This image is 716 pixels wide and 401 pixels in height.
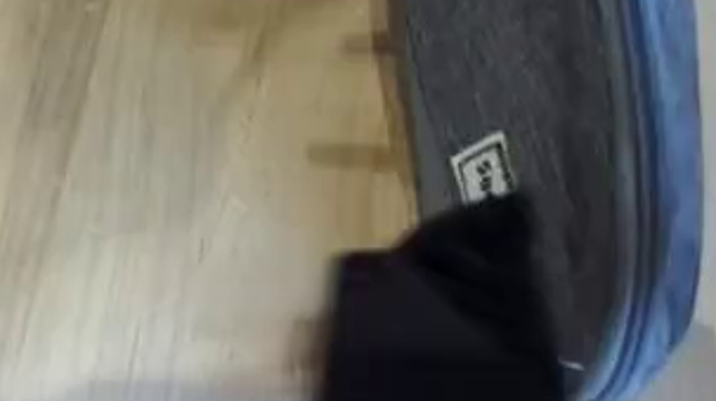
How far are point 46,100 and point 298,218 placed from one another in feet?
0.290

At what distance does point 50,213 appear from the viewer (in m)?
0.270

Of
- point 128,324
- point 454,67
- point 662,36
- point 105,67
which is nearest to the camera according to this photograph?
point 662,36

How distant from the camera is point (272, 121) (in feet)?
0.929

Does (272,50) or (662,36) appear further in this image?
(272,50)

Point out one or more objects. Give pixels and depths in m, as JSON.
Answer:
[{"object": "bag", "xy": [551, 20], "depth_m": 0.211}]

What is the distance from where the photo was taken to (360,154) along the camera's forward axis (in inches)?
11.08

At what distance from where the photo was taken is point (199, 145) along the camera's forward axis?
0.279 m

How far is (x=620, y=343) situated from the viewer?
20.3cm

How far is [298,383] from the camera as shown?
0.849 ft

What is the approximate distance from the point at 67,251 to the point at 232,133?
6.1cm

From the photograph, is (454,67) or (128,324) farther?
(128,324)

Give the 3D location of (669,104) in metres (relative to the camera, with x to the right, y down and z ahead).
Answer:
(0.074, -0.023, 0.197)

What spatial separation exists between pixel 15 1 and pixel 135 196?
8.0 cm

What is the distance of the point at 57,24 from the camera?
290 millimetres

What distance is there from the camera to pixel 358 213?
275 mm

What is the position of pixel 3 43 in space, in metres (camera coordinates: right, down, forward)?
(-0.113, -0.051, 0.287)

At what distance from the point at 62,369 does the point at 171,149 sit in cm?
7.2
